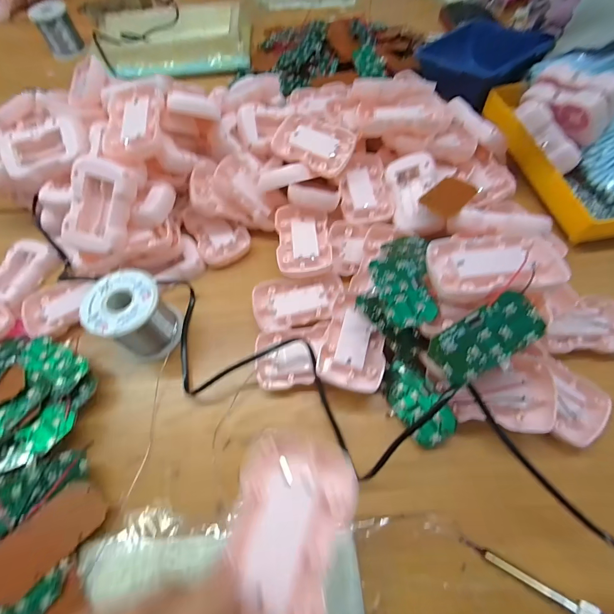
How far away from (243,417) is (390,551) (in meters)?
0.149

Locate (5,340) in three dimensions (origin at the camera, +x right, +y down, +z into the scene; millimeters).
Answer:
(-285, 31, 308)

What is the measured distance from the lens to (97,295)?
275 mm

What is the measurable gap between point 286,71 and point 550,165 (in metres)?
0.406

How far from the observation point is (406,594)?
22.5 centimetres

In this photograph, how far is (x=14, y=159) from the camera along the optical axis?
332mm

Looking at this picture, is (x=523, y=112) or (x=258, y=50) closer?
(x=523, y=112)

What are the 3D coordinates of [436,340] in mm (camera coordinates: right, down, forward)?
(90, 23, 225)

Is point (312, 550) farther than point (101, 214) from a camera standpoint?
No

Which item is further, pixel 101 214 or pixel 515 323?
pixel 101 214

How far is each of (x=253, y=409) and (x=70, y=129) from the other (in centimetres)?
32.7

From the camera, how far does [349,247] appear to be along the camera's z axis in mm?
340

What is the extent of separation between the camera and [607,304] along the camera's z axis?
303mm

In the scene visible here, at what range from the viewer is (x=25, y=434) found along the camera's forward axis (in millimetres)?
258

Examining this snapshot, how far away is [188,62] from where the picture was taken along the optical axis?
0.539m

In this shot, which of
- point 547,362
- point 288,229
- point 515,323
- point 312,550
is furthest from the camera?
point 288,229

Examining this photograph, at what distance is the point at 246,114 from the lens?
0.361m

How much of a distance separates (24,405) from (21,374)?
0.107 feet

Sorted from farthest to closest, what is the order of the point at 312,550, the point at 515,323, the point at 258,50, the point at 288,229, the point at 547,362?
the point at 258,50 → the point at 288,229 → the point at 547,362 → the point at 515,323 → the point at 312,550

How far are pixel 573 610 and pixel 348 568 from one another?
0.412ft

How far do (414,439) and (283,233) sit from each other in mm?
230

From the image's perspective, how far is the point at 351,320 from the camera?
28.8 cm

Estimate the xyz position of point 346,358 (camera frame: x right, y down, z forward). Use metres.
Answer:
(0.033, 0.043, 0.271)
